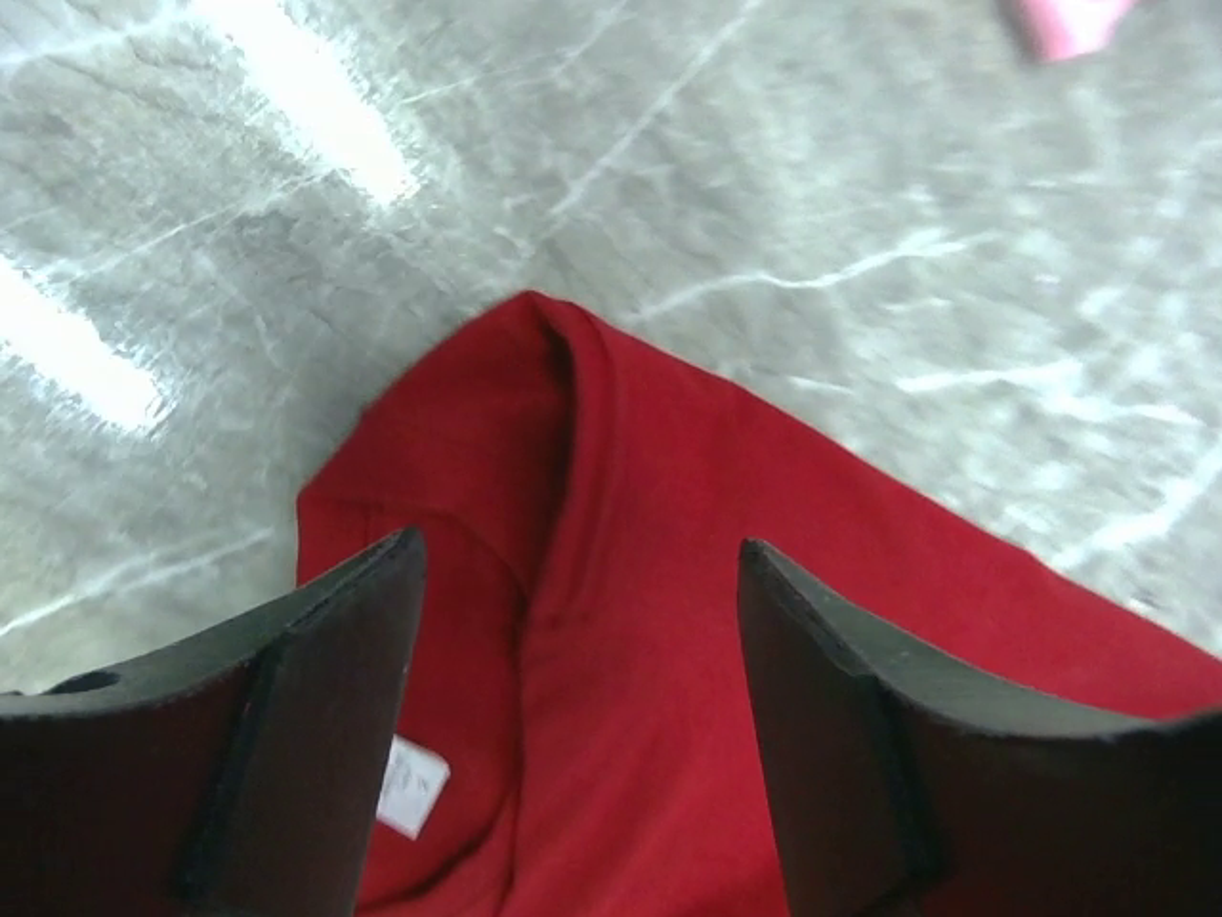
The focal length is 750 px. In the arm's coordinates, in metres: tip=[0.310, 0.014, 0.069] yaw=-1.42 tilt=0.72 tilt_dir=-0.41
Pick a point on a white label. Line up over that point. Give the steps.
White label: at (413, 782)
Where the gripper would land: (504, 480)
Offset right in the picture ≈ -0.028 m
Offset up in the picture ≈ -0.085 m
Picture right, in the arm's axes = (cos(yaw), sin(yaw)) = (cos(-1.42), sin(-1.42)) = (0.150, -0.989)
Picture up, in the arm's axes = (-sin(yaw), cos(yaw)) = (0.989, 0.150)
Move = offset right · picture right + offset up · picture up = -0.028 · (0.150, -0.989) + (-0.085) · (0.989, 0.150) = (-0.088, 0.015) m
Goal = tip + move = (0.310, 0.014) + (-0.088, 0.015) = (0.222, 0.029) m
Length of the move = √((-0.088)² + 0.015²) = 0.089 m
Lined up before the move (within 0.02 m)? 0.089 ≥ 0.02, so no
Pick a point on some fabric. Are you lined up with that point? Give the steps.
Fabric: at (583, 478)
Where the gripper would land: (504, 480)
Offset right in the picture ≈ 0.021 m
Offset up in the picture ≈ -0.001 m
Picture right, in the arm's axes = (cos(yaw), sin(yaw)) = (cos(-1.42), sin(-1.42)) = (0.150, -0.989)
Picture up, in the arm's axes = (-sin(yaw), cos(yaw)) = (0.989, 0.150)
Move = offset right · picture right + offset up · picture up = 0.021 · (0.150, -0.989) + (-0.001) · (0.989, 0.150) = (0.002, -0.021) m
Goal = tip + move = (0.310, 0.014) + (0.002, -0.021) = (0.312, -0.007) m
Length of the move = √(0.002² + (-0.021)²) = 0.021 m
Lined up (within 0.02 m)? 0.021 ≥ 0.02, so no
